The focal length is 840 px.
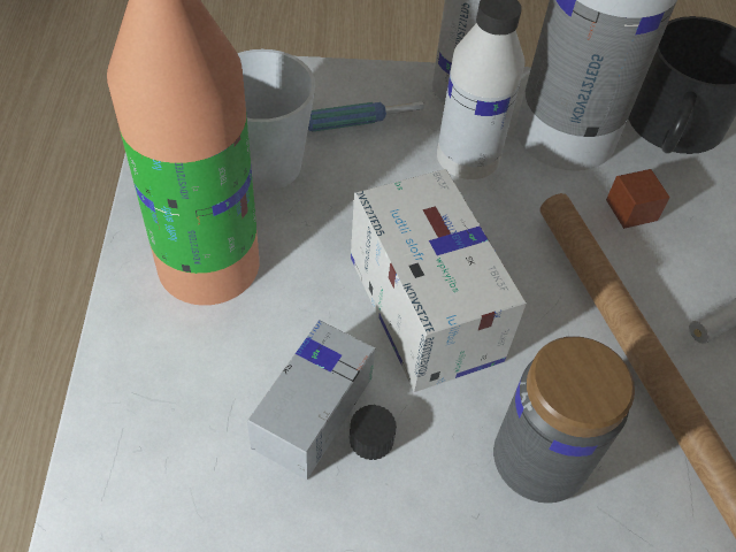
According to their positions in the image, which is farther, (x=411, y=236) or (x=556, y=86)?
(x=556, y=86)

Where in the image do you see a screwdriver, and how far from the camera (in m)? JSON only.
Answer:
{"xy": [355, 114], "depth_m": 0.709}

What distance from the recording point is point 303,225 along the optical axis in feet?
2.146

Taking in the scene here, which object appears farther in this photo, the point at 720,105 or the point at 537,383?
the point at 720,105

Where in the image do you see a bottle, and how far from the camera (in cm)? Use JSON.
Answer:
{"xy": [482, 92], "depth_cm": 61.6}

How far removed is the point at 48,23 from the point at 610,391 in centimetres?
164.3

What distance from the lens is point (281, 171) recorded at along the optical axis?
0.656 meters

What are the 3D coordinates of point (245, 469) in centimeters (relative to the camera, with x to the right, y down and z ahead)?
(-7.9, 12.4, 53.6)

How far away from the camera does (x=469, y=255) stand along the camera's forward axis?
1.801 ft

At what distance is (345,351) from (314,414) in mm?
49

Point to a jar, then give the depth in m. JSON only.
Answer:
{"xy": [562, 419], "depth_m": 0.446}

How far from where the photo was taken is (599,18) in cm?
58.4

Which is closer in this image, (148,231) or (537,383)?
(537,383)

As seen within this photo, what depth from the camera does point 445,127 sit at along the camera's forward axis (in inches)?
26.27

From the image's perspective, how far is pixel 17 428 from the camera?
1230mm

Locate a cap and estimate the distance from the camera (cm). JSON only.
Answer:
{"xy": [372, 431], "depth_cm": 53.3}

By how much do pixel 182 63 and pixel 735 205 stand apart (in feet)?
1.561

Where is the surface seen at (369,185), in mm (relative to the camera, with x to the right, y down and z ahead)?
(1, -74, 682)

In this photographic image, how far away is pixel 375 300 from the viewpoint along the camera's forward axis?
0.603m

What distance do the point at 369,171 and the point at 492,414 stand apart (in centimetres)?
23.4

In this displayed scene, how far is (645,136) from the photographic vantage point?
728mm
